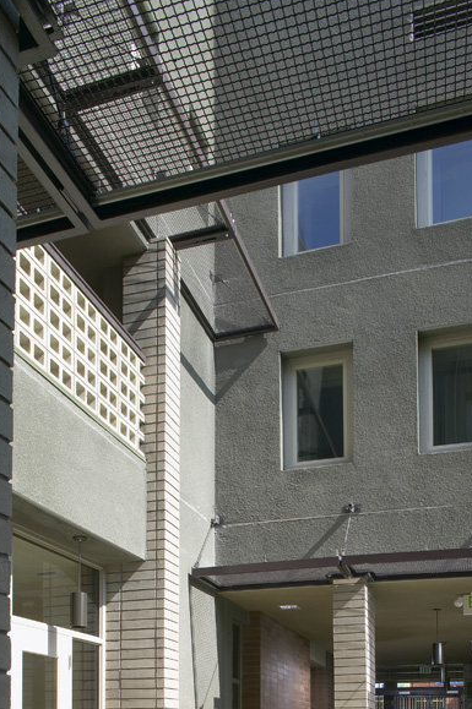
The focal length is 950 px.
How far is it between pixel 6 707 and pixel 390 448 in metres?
8.94

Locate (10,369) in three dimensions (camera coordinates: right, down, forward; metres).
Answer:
(-0.60, 0.04, 2.55)

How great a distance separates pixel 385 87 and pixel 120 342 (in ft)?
20.2

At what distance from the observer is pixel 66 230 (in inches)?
151

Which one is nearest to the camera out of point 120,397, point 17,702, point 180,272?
point 17,702

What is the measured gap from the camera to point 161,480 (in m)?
9.51

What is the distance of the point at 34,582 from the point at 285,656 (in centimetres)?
715

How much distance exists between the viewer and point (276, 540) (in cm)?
1110

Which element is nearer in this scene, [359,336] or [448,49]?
[448,49]

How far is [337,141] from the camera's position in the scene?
3411mm

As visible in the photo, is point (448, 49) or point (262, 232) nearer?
point (448, 49)

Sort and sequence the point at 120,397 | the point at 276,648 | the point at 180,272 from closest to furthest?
1. the point at 120,397
2. the point at 180,272
3. the point at 276,648

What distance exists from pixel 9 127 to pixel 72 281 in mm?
5545

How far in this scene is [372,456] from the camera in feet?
36.0

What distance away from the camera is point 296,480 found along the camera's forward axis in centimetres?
1122

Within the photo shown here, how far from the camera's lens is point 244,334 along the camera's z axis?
11.9 m

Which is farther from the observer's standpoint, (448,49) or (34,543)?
(34,543)

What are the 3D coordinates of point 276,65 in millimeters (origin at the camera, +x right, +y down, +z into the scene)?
(141, -1003, 3366)

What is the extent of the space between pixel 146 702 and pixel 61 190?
6.69 metres

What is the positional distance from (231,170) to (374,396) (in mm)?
7860

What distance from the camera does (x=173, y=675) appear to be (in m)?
9.26

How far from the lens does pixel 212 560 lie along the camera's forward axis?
36.7 ft

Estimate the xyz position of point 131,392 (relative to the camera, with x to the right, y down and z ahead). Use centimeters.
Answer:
(-103, 38, 943)
